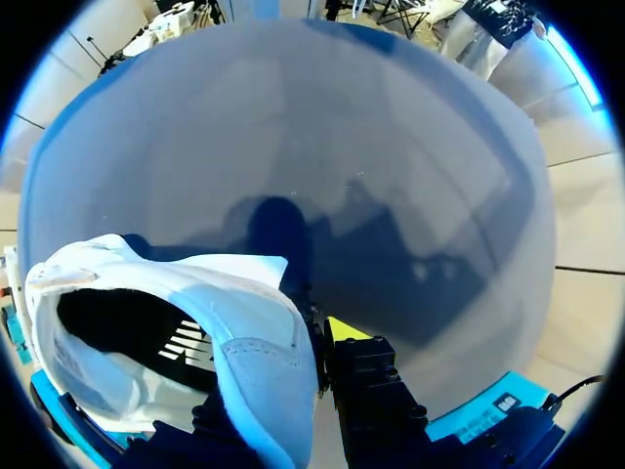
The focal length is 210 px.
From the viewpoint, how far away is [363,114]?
180 millimetres

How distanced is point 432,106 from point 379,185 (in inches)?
6.00

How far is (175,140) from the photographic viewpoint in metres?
0.16

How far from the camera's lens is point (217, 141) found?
0.541ft

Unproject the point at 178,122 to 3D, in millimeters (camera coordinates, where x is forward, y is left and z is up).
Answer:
(160, 140, 124)

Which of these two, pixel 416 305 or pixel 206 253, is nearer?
pixel 206 253

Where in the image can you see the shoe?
(243, 331)

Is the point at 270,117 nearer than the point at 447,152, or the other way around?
the point at 270,117

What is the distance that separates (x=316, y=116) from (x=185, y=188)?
142 mm

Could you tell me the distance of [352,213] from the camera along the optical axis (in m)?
0.18

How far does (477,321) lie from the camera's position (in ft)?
0.65

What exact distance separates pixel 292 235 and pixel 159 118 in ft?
0.68

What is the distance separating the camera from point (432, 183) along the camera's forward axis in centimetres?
18.7

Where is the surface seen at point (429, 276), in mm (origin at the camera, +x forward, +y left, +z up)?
(186, -122, -38)

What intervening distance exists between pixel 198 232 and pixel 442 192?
249mm

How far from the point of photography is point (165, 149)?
15.9 centimetres

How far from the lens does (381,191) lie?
18.1 centimetres
